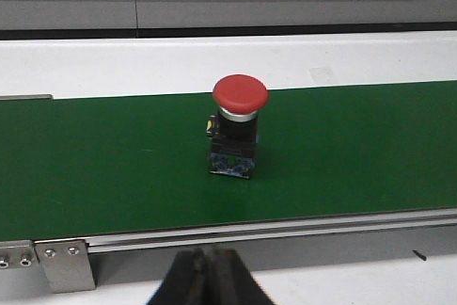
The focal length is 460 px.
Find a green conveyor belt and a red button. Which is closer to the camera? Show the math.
Green conveyor belt: at (39, 169), depth ~ 35.8 cm
Red button: at (241, 94), depth ~ 31.8 cm
Compare the depths: 31.8 < 35.8
Closer to the camera: red button
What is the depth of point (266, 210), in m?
0.34
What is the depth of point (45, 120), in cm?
39.4
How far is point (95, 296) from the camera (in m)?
0.37
